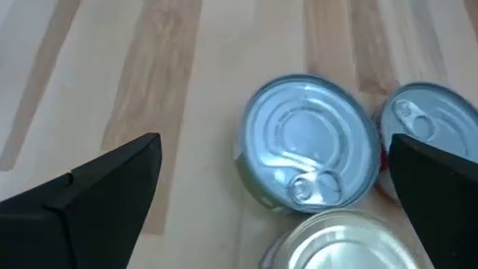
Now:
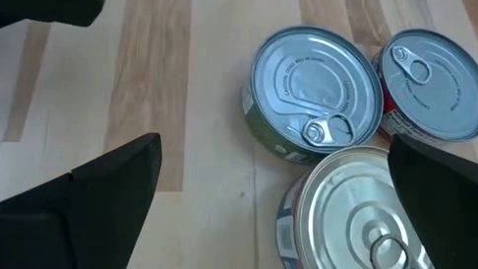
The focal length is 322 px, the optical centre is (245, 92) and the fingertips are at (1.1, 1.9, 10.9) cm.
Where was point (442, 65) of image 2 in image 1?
[449, 123]
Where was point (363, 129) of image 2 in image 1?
[354, 189]
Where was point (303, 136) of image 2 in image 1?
[288, 192]
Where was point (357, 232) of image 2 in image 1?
out of view
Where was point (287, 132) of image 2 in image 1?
[272, 186]
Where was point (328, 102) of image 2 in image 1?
[319, 157]
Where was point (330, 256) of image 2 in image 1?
out of view
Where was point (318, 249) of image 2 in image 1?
out of view
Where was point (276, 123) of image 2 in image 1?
[262, 175]
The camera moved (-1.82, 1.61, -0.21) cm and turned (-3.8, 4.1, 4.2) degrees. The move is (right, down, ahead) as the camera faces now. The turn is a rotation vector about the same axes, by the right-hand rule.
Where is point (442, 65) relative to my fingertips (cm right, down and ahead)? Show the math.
Match in image 1: (449, 123)
Lens distortion: small
With the camera's turn undone = (449, 123) rotated by (3.8, -4.1, -4.2) degrees = (418, 87)
Parallax in x = 418 - 442 = -24 px
Pixels from centre = 418 - 245 = 173 px
Depth = (focal length × move right - pixels from centre × move ahead) / parallax = (322 × (-1.82) - 173 × (-0.21)) / (-24) = (-586.04 - (-36.33)) / (-24) = -549.71 / (-24) = 22.9 cm
Right of the camera = (x - centre x) × depth / focal length = (442 - 245) × 22.9 / 322 = 14.0 cm
Down from the camera = (y - centre y) × depth / focal length = (65 - 92) × 22.9 / 322 = -1.9 cm
From the fingertips = (right, down, depth) - fingertips = (14.0, -1.9, 22.9) - (1.1, 1.9, 10.9) = (12.9, -3.8, 12.0) cm
Between the fingers? no
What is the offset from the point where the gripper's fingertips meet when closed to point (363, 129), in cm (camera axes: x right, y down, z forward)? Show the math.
Match in image 1: (354, 189)
Lens distortion: small
With the camera's turn undone = (354, 189) rotated by (3.8, -4.1, -4.2) degrees = (333, 157)
Parallax in x = 333 - 363 = -30 px
Pixels from centre = 333 - 245 = 88 px
Depth = (focal length × move right - pixels from centre × move ahead) / parallax = (322 × (-1.82) - 88 × (-0.21)) / (-30) = (-586.04 - (-18.48)) / (-30) = -567.56 / (-30) = 18.9 cm
Right of the camera = (x - centre x) × depth / focal length = (363 - 245) × 18.9 / 322 = 6.9 cm
Down from the camera = (y - centre y) × depth / focal length = (129 - 92) × 18.9 / 322 = 2.2 cm
From the fingertips = (right, down, depth) - fingertips = (6.9, 2.2, 18.9) - (1.1, 1.9, 10.9) = (5.8, 0.3, 8.0) cm
Between the fingers? no
